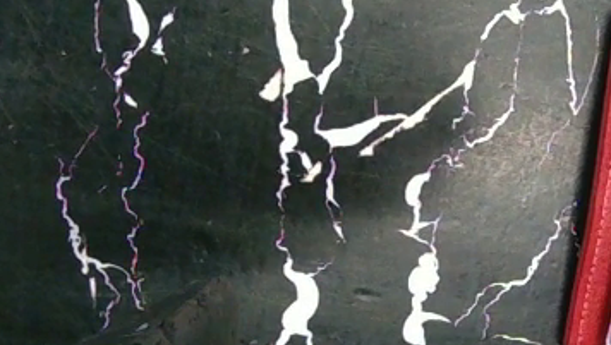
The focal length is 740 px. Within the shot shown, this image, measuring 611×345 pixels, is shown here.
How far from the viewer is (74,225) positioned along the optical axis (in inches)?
7.47

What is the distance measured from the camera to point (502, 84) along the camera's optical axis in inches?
7.34

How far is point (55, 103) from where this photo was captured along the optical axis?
18.0 cm

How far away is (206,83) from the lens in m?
0.181

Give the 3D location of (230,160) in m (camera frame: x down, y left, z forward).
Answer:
(-0.003, 0.017, 0.187)

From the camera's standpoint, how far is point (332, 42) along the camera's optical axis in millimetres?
180

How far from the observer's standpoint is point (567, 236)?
0.202 meters

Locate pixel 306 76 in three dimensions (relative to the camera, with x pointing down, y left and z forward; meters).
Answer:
(-0.023, -0.001, 0.182)

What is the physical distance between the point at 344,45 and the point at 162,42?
4.1 cm

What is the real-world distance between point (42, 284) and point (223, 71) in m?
0.069

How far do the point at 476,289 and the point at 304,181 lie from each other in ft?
0.193

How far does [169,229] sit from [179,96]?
3.3 cm

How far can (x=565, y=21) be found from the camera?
182 mm

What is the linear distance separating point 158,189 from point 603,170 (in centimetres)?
11.4

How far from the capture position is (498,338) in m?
0.212

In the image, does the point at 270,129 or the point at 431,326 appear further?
the point at 431,326

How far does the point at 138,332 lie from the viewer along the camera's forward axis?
0.116 m

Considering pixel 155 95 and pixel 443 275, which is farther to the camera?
pixel 443 275

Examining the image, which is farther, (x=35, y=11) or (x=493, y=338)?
(x=493, y=338)

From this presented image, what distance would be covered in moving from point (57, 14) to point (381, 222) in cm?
8.9

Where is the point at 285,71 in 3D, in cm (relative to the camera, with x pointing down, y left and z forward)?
(-2.4, 0.4, 18.1)
